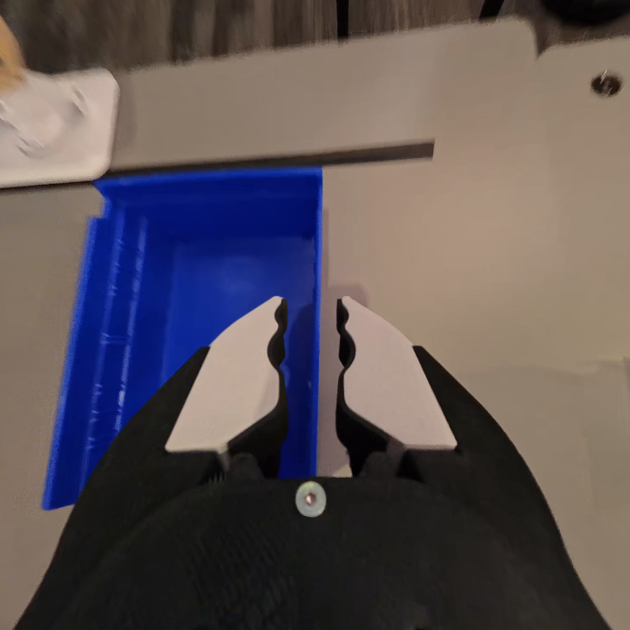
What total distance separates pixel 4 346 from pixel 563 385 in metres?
0.67

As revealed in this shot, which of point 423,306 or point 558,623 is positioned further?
point 423,306

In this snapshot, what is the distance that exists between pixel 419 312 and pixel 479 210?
0.14m

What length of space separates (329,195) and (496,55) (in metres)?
0.26

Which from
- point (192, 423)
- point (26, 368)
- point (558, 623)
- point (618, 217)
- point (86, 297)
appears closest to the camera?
point (558, 623)

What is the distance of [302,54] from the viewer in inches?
14.06

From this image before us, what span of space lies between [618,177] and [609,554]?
0.38m

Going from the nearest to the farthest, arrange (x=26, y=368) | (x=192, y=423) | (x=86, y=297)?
1. (x=192, y=423)
2. (x=86, y=297)
3. (x=26, y=368)

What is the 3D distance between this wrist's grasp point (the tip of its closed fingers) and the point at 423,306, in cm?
19.0

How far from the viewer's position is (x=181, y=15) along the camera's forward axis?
4.432ft

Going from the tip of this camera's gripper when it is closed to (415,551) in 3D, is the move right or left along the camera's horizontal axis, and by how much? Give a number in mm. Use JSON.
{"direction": "right", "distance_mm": 18}

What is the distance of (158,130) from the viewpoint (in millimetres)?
370

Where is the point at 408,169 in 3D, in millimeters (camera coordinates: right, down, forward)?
(111, -174, 317)

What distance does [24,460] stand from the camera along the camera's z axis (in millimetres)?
325

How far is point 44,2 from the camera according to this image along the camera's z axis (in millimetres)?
1510

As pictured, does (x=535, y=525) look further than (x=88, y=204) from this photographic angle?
No

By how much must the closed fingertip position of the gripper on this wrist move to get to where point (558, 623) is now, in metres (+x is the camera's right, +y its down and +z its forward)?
(0.036, 0.050, -0.108)

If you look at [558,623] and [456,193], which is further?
[456,193]

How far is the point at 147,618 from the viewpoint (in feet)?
0.12

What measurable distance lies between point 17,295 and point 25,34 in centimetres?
227.6

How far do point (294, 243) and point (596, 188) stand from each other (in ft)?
1.11

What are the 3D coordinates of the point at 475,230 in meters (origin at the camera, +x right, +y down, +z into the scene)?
(0.180, -0.094, 0.296)

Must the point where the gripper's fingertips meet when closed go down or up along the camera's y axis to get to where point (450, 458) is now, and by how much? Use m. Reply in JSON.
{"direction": "down", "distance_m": 0.039}

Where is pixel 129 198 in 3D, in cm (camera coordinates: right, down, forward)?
(-18.3, -11.5, 26.0)

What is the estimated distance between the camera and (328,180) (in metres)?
0.33

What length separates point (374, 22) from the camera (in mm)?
1185

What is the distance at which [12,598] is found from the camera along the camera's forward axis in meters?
0.30
